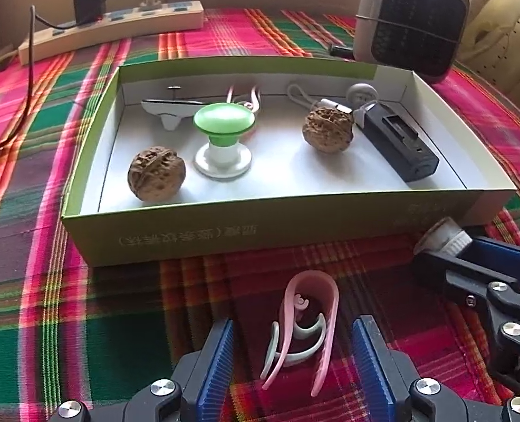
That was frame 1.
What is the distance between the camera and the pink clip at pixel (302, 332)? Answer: 11.3 cm
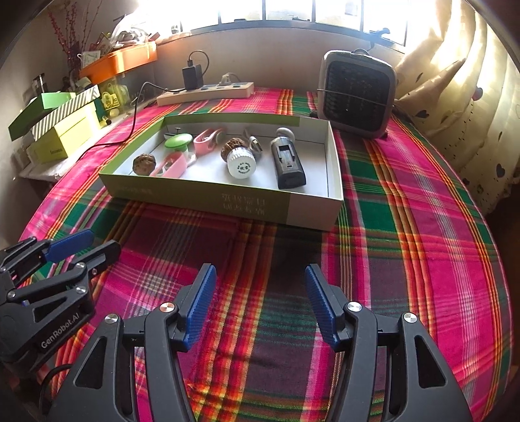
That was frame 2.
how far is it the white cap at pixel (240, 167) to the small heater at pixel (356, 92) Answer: 20.5 cm
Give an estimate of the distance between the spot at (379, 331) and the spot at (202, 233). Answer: 13.9 cm
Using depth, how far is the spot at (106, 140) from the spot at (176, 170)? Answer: 29.6 cm
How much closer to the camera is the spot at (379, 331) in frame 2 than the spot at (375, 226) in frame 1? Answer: 9.0 cm
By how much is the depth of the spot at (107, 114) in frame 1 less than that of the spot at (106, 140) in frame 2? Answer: 13.5 cm
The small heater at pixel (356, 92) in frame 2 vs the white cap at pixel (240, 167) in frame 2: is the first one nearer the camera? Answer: no
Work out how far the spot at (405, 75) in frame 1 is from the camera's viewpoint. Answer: 24.6 cm
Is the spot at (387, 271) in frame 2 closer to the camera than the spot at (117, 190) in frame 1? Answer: yes
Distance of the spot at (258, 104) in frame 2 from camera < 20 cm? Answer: no
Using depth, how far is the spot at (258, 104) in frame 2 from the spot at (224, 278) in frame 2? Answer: 36.2 cm
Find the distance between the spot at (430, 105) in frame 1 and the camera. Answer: 22.8 cm
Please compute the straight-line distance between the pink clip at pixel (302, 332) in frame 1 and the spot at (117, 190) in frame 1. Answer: 12.3 cm
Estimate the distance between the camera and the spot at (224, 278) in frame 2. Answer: 13.3 cm
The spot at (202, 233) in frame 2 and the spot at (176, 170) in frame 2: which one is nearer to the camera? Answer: the spot at (202, 233) in frame 2
